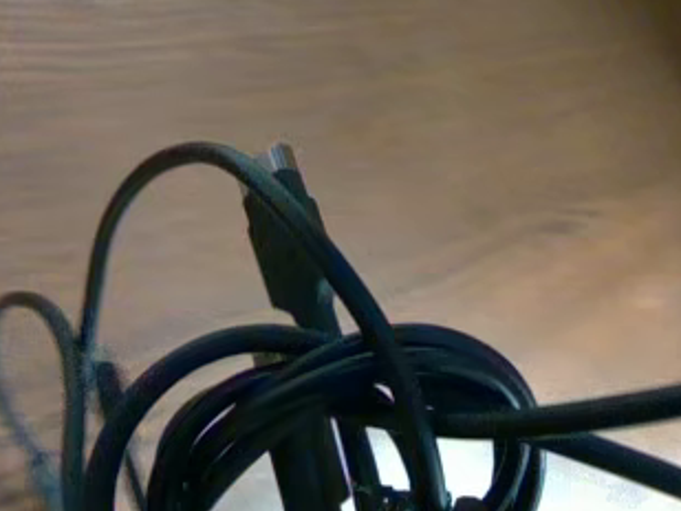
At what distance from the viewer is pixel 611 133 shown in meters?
0.61

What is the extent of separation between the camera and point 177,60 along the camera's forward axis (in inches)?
15.05

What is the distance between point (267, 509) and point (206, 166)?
171 mm

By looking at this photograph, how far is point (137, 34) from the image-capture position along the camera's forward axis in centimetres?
37.3

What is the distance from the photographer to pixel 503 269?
0.49 metres

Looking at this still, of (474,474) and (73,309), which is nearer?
(73,309)

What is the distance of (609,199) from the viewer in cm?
58.5

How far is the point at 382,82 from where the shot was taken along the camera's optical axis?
1.522ft

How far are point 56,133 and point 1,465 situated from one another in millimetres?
142

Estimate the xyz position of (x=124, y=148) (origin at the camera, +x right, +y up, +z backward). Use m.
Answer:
(-0.098, 0.049, -0.353)

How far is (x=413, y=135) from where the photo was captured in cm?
46.8

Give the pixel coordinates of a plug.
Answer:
[287, 223]

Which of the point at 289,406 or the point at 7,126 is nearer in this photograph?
the point at 289,406

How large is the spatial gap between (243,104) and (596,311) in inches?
12.23

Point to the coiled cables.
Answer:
(296, 439)

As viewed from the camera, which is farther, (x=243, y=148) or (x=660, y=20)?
(x=660, y=20)

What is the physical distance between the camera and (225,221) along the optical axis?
1.226ft

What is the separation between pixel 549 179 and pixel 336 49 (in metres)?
0.20

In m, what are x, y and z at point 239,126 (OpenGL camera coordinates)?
(-0.051, 0.068, -0.392)
